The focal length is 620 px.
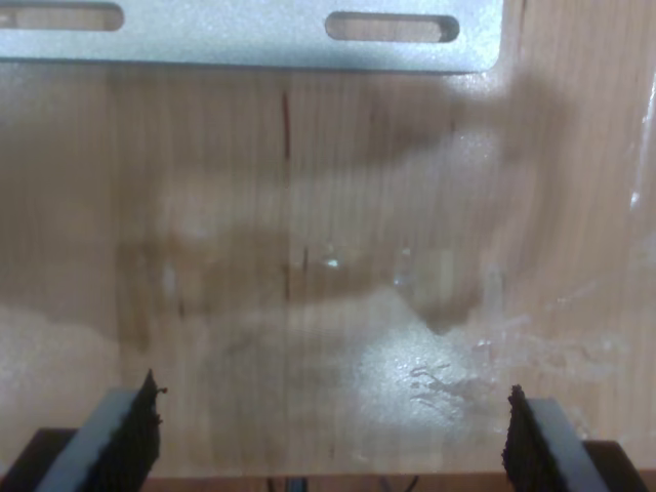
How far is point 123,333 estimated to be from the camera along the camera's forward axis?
0.531ft

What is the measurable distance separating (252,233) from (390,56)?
5.4 cm

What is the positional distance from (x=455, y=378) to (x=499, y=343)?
0.015m

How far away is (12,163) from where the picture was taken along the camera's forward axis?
150mm

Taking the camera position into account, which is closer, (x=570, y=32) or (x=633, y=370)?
(x=570, y=32)

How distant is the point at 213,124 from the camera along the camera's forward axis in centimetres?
15.0

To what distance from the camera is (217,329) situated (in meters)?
0.163

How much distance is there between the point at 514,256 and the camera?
6.44 inches

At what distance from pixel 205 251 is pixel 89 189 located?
0.031 meters

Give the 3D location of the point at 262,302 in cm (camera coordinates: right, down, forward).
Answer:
(-1.9, 1.5, 16.2)

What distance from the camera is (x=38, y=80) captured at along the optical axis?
14.5cm

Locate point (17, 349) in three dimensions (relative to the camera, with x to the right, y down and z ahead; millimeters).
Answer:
(-81, 27, 161)

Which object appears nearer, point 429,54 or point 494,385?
point 429,54

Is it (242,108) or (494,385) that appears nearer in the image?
(242,108)

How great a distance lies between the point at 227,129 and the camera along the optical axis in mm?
150

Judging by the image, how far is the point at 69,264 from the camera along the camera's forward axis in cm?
15.6

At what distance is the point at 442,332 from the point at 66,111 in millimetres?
109
